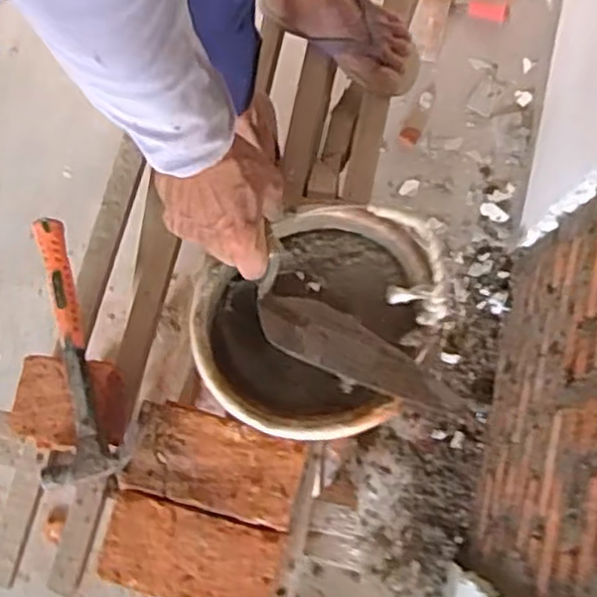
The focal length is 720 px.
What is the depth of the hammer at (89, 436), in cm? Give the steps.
Edge pixels: (58, 219), (65, 486)
Real size parallel to the image plane ≈ 31.7 cm
Apparent size = √((65 − 58)² + (486 − 219)²) = 267 px
Distance from the camera = focal length × real size / apparent size = 720 × 31.7 / 267 = 85.5 cm
